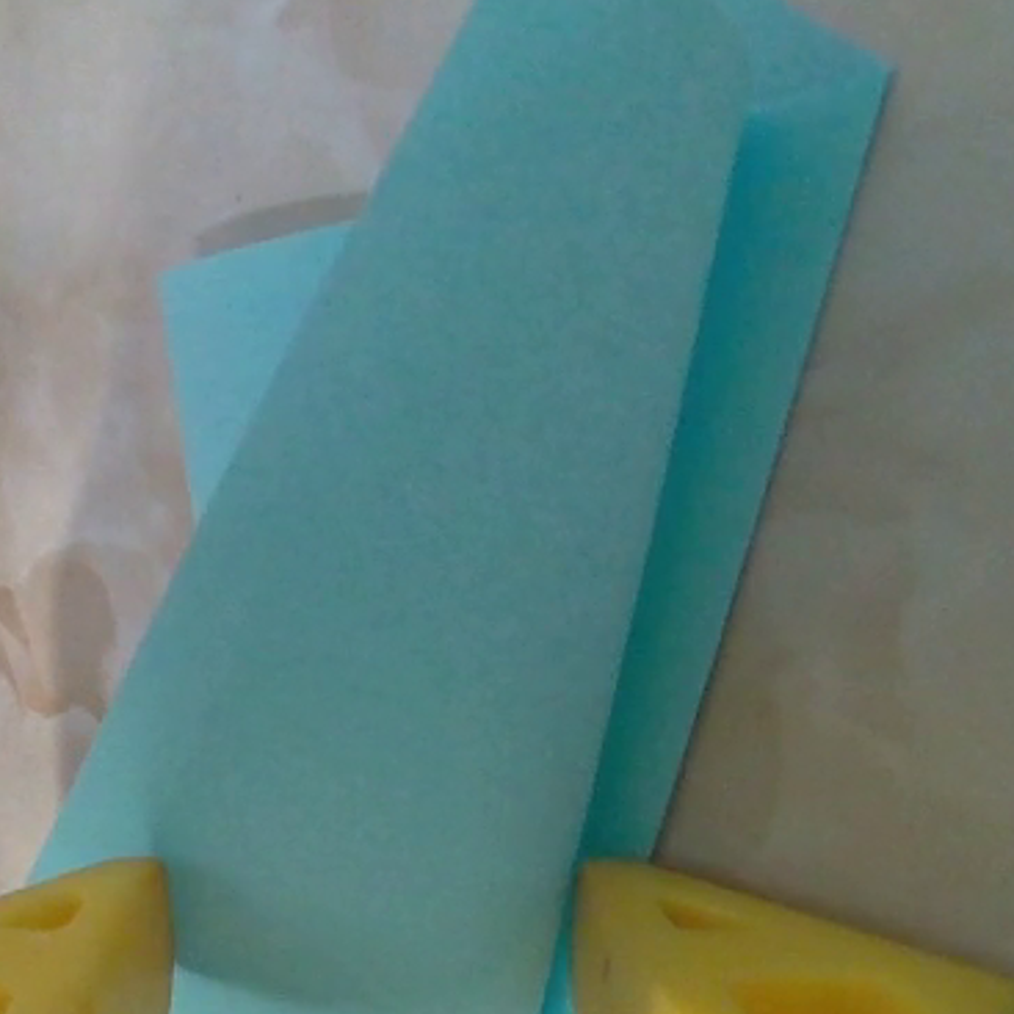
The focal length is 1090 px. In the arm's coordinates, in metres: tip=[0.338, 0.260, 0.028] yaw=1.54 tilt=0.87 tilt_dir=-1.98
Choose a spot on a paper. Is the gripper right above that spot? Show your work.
Paper: at (352, 739)
Going straight down, the gripper lands at: (375, 914)
Offset right in the image ≈ 0.000 m
Offset up in the image ≈ 0.017 m
Image right, in the arm's axes = (cos(yaw), sin(yaw)) = (cos(1.54), sin(1.54)) = (0.031, 1.000)
Image up, in the arm's axes = (-sin(yaw), cos(yaw)) = (-1.000, 0.031)
Move = offset right * image right + offset up * image up = 0.000 * (0.031, 1.000) + 0.017 * (-1.000, 0.031) = (-0.017, 0.001) m
Target = tip + move = (0.338, 0.260) + (-0.017, 0.001) = (0.321, 0.261) m
Distance to move = sqrt((-0.017)^2 + 0.001^2) = 0.017 m
Lined up (within 0.02 m)? 0.017 < 0.02, so yes
